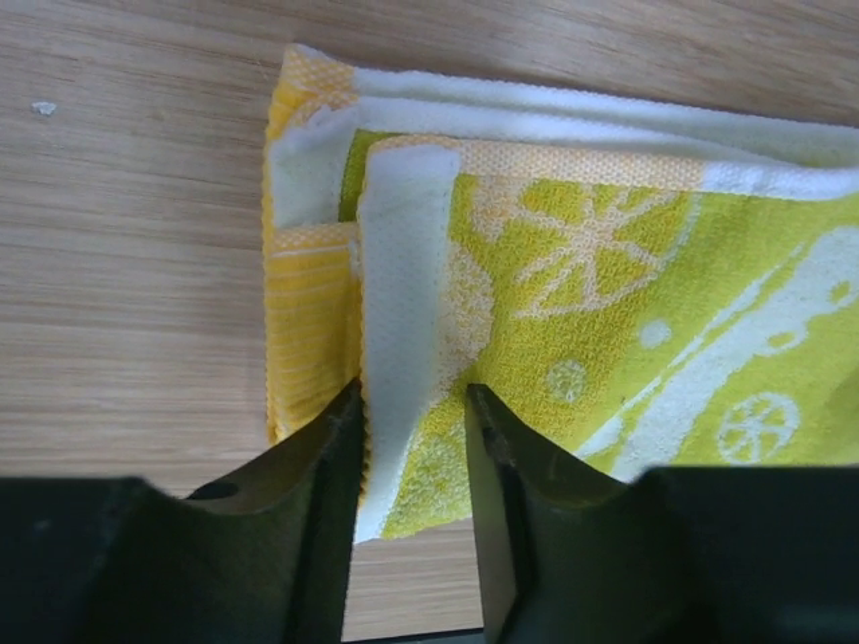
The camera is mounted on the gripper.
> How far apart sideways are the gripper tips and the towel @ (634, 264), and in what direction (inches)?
2.2 in to the right, more or less.
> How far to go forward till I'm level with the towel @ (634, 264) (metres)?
0.016 m or so.
